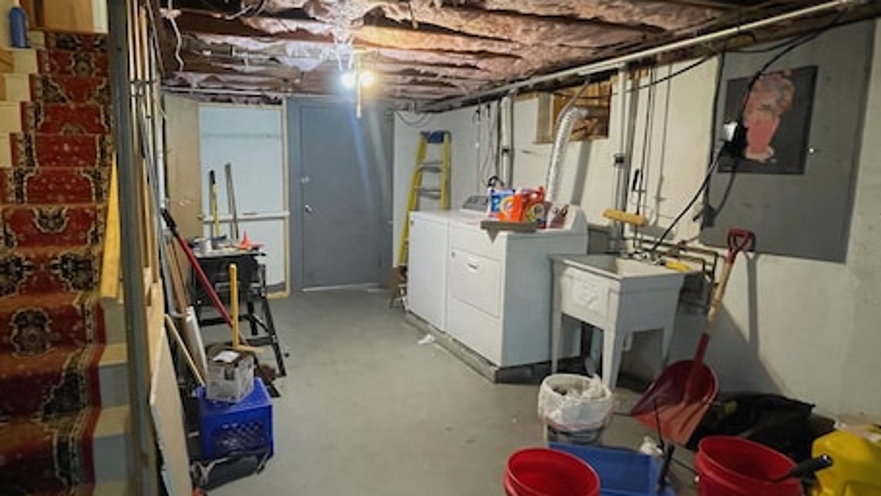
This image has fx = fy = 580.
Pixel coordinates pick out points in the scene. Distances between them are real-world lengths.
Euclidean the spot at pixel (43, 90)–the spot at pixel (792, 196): 2.91 m
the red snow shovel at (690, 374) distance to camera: 2.15 m
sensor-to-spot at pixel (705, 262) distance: 2.37 m
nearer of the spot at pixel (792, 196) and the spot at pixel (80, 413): the spot at pixel (80, 413)
